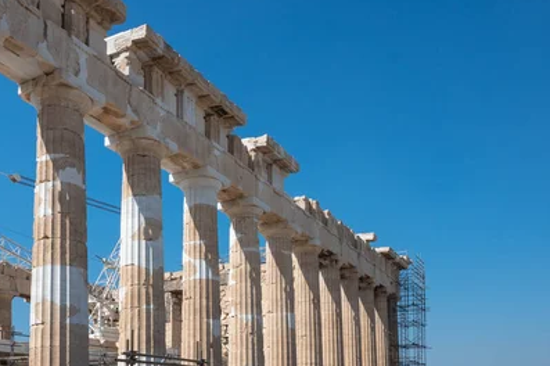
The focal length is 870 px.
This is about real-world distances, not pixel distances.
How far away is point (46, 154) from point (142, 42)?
3.79m

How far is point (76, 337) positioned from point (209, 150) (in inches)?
293

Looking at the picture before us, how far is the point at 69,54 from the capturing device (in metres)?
16.0

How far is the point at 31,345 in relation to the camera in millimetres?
15137

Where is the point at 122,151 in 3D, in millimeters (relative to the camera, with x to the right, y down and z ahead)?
(-3267, -668, 18629)

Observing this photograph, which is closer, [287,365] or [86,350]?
[86,350]

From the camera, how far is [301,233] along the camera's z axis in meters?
27.9

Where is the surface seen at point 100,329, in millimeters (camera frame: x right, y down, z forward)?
(-7067, 5916, 34928)

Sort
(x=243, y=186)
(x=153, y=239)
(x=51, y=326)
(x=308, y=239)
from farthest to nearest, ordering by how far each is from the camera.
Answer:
(x=308, y=239)
(x=243, y=186)
(x=153, y=239)
(x=51, y=326)

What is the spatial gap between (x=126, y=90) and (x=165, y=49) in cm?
166

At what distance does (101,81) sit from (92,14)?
1288 millimetres

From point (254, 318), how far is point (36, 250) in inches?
369

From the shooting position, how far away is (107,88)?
17.1 metres

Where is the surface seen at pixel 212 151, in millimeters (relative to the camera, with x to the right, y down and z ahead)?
(-1554, -775, 21720)

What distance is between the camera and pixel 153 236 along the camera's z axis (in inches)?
722

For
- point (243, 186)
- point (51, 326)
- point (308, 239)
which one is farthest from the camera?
point (308, 239)

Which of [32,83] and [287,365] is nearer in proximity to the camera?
[32,83]

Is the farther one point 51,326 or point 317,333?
point 317,333

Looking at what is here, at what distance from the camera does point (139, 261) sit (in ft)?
59.5

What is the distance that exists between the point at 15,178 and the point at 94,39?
105ft

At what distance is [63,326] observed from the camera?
15.1 metres

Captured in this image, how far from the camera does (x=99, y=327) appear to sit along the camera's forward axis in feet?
118

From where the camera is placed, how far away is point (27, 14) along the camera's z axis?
15006 mm
